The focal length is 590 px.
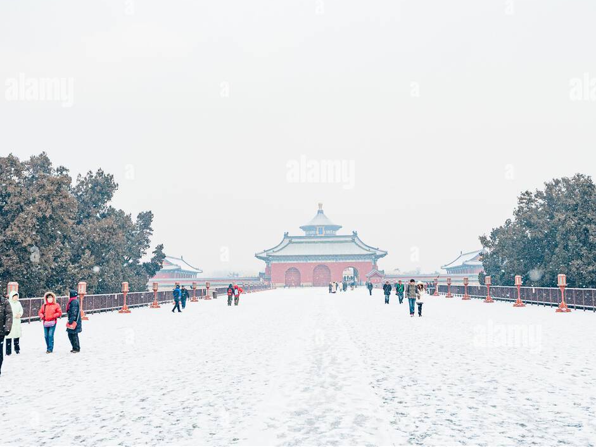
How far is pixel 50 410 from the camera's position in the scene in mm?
7405

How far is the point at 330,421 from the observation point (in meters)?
6.36

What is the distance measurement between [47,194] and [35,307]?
10.8 metres

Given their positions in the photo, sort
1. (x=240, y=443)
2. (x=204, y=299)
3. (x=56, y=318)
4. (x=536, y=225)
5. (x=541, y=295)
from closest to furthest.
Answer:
1. (x=240, y=443)
2. (x=56, y=318)
3. (x=541, y=295)
4. (x=536, y=225)
5. (x=204, y=299)

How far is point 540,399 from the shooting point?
7.56m

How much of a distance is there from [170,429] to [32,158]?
4087 centimetres

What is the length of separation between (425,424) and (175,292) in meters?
28.3

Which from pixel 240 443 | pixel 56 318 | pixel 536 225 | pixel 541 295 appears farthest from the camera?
pixel 536 225

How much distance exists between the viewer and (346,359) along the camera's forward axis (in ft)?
39.5

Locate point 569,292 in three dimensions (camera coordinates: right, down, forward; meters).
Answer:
(13.69, 3.50, 29.61)

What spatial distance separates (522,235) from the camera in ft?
148

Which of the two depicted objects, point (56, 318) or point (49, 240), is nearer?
point (56, 318)

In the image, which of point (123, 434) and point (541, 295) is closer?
point (123, 434)

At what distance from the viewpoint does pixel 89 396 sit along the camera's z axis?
8.36m

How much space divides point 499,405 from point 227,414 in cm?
327

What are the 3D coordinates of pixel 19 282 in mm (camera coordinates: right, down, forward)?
(-15190, 3177, 33147)

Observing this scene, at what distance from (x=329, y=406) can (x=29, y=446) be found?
10.8 feet

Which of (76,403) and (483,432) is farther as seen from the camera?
(76,403)

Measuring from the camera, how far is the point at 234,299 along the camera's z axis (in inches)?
1703

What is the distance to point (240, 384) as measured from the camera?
920cm

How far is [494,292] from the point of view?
43098 millimetres

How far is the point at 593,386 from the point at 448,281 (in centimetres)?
5072

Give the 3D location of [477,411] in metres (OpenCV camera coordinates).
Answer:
(2.07, 2.17, 6.86)
